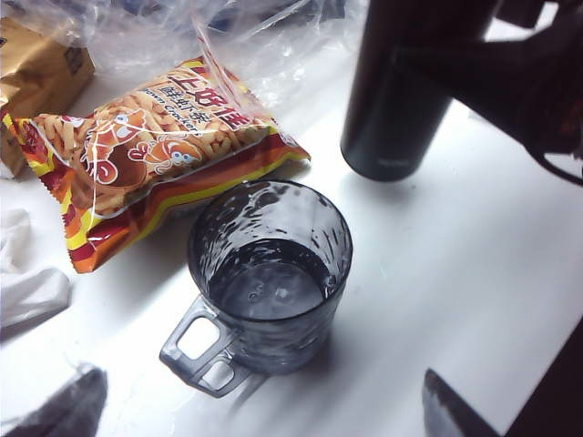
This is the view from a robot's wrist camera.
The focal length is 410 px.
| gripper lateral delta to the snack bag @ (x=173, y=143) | 74 millimeters left. |
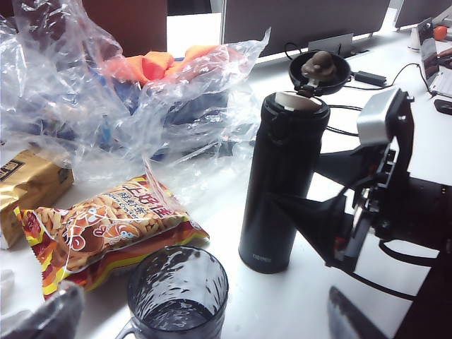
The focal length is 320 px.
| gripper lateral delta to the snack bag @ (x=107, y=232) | 117 millimeters left. |
